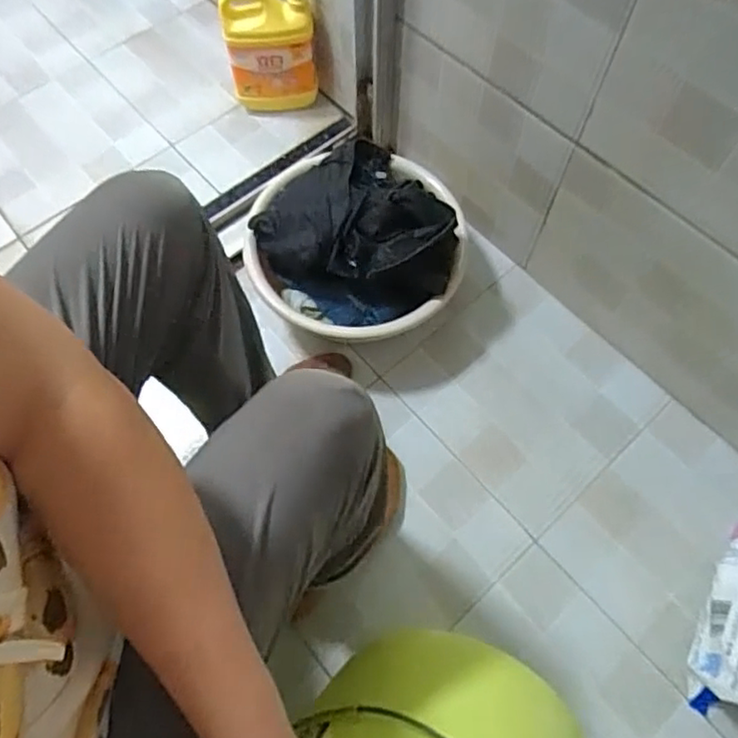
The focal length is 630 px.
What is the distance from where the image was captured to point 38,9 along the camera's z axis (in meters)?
1.25

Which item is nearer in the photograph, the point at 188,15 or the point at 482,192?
the point at 482,192

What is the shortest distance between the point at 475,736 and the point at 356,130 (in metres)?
0.86

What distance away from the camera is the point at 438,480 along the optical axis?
0.89m

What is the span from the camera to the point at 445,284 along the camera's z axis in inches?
32.42

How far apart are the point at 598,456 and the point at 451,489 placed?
20.5cm

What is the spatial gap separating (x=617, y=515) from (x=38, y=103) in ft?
3.98

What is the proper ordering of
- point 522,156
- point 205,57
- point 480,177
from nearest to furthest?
point 522,156 < point 480,177 < point 205,57

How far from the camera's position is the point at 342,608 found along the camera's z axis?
2.693 ft

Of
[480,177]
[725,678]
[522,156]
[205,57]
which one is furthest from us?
[205,57]

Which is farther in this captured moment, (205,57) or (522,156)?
(205,57)

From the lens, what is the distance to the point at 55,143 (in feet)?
3.56

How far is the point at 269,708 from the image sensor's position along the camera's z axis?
335 mm

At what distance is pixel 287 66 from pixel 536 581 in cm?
85.2

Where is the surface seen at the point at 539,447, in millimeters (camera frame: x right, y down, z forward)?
(233, 103, 891)

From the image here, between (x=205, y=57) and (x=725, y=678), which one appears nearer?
(x=725, y=678)

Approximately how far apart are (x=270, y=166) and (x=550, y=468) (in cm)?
65.1

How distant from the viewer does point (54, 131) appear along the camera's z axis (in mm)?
1101

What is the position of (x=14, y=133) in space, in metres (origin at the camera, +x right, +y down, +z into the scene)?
(-0.659, -0.438, 1.102)

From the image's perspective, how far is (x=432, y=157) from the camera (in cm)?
98.4

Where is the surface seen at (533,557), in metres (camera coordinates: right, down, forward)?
(0.209, 0.236, 0.841)

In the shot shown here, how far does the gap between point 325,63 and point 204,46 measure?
1.000 ft

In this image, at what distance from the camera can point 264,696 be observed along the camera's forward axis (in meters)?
0.34
